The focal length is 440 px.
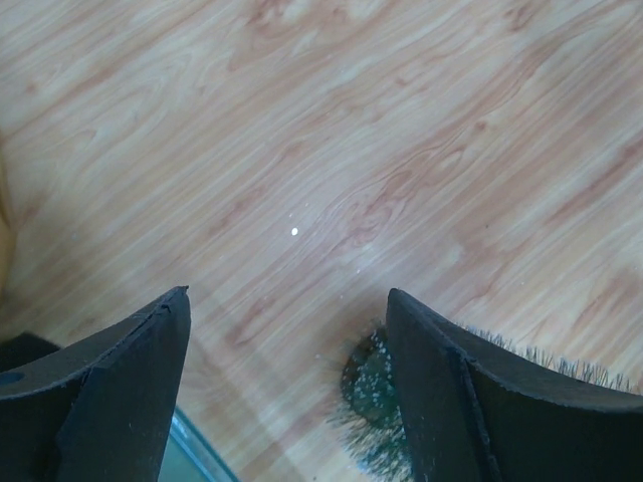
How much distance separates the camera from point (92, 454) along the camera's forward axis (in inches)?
2.84

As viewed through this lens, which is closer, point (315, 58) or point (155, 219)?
point (155, 219)

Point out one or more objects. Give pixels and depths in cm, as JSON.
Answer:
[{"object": "tree", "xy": [370, 392], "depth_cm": 37.1}]

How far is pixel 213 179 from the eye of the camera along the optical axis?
0.341 meters

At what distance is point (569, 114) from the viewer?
1.380ft

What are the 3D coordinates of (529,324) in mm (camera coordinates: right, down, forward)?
(192, 78, 413)

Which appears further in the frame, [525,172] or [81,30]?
[525,172]

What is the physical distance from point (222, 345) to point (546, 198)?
12.61 inches

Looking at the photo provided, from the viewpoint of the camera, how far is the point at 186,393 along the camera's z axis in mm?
337

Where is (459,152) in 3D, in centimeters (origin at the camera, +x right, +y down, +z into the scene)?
(12.1, -7.9, 39.3)

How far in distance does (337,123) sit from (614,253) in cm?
29.8

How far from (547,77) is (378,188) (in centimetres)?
19.6

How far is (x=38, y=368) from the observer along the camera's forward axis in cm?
7.5

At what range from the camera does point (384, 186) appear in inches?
14.82

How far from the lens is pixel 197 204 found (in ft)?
1.109

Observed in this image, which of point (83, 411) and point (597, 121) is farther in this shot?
point (597, 121)

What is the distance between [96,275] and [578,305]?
1.407 ft

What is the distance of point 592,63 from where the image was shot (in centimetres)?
42.6
